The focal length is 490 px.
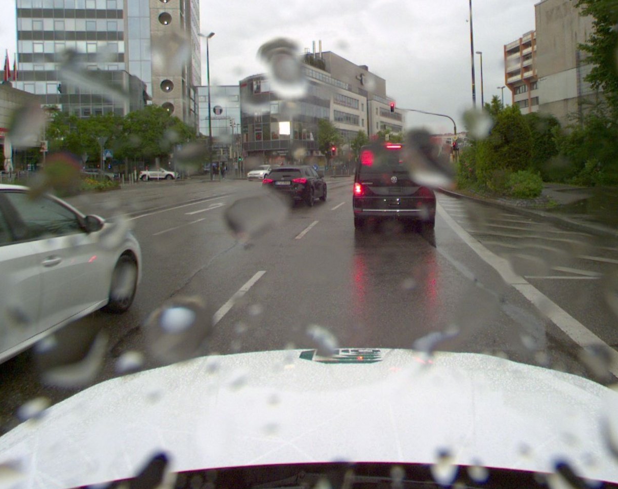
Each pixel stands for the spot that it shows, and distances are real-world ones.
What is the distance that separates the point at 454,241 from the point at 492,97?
982 centimetres

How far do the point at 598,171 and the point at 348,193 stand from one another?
15.7 metres

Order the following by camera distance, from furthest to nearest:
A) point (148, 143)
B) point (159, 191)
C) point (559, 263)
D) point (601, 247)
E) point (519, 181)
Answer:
point (148, 143) → point (159, 191) → point (519, 181) → point (601, 247) → point (559, 263)

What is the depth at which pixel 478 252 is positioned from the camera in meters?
8.31

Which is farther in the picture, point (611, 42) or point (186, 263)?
point (611, 42)

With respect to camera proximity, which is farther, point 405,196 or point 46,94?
point 46,94

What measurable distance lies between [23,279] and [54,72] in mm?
82790

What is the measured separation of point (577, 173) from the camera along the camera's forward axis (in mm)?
22957

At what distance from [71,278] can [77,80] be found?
8124 cm

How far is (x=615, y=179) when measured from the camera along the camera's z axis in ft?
66.2

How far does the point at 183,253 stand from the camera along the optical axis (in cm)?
899

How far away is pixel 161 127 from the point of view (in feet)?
245

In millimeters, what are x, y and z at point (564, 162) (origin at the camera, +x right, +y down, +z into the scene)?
(13069, -4126, 24248)

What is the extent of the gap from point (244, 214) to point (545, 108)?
22934 millimetres

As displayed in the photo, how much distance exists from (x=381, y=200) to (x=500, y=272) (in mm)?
4121

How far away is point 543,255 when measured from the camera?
787 cm

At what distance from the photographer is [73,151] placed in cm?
7056

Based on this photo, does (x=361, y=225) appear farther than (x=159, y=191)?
No

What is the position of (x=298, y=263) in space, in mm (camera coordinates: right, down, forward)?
(-144, 250, 7915)

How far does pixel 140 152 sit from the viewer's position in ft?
222

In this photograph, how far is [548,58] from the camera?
2829 cm

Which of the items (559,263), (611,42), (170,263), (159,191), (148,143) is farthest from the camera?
(148,143)

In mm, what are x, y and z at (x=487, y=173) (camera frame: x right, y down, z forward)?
(6604, -2579, 17782)
